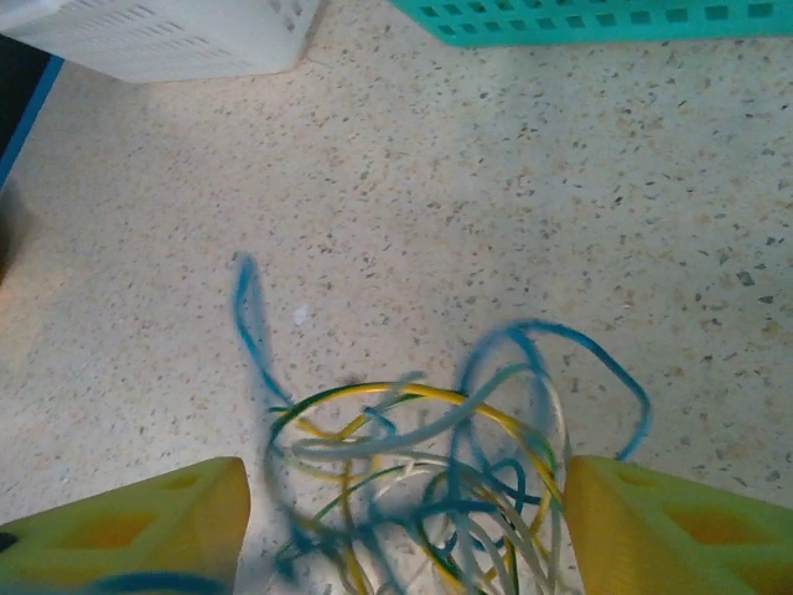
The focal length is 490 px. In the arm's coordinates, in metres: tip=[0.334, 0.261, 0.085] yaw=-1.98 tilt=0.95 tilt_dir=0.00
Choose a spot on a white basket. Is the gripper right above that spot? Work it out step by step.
White basket: pixel (130, 40)
Going straight down, the gripper lands at: (518, 487)
Error right in the image ≈ -0.170 m
Error up in the image ≈ 0.229 m
Image right, in the arm's axes = (cos(yaw), sin(yaw)) = (cos(-1.98), sin(-1.98)) = (-0.398, -0.917)
Image up, in the arm's axes = (-sin(yaw), cos(yaw)) = (0.917, -0.398)
Move = error right * image right + error up * image up = -0.170 * (-0.398, -0.917) + 0.229 * (0.917, -0.398) = (0.278, 0.065) m
New position = tip + move = (0.334, 0.261) + (0.278, 0.065) = (0.612, 0.326) m
Distance to move = sqrt(0.278^2 + 0.065^2) = 0.285 m
Lined up (within 0.02 m)? 0.285 >= 0.02, so no
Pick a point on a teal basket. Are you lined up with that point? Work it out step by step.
Teal basket: pixel (468, 24)
Going straight down, the gripper lands at: (518, 487)
Error right in the image ≈ 0.008 m (as if seen from straight overhead; perspective puts the point's pixel left of the landing spot)
Error up in the image ≈ 0.166 m
Image right, in the arm's axes = (cos(yaw), sin(yaw)) = (cos(-1.98), sin(-1.98)) = (-0.398, -0.917)
Image up, in the arm's axes = (-sin(yaw), cos(yaw)) = (0.917, -0.398)
Move = error right * image right + error up * image up = 0.008 * (-0.398, -0.917) + 0.166 * (0.917, -0.398) = (0.149, -0.073) m
New position = tip + move = (0.334, 0.261) + (0.149, -0.073) = (0.483, 0.188) m
Distance to move = sqrt(0.149^2 + (-0.073)^2) = 0.166 m
Lined up (within 0.02 m)? 0.166 >= 0.02, so no
